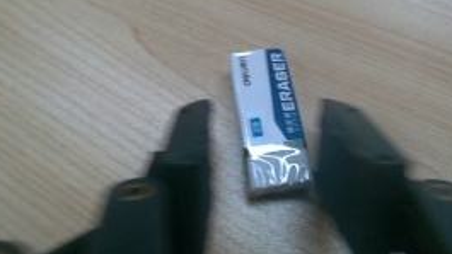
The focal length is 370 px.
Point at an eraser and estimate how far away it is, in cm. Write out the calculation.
Pixel: (272, 120)
Endpoints: (260, 50), (280, 191)
Span in pixels = sqrt((280 - 260)**2 + (191 - 50)**2) = 142 px
Real span ~ 4.3 cm
Depth = focal length * real span / span in pixels = 370 * 4.3 / 142 = 11.2 cm
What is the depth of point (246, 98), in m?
0.110
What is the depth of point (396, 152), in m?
0.071
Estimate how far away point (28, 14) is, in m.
0.139
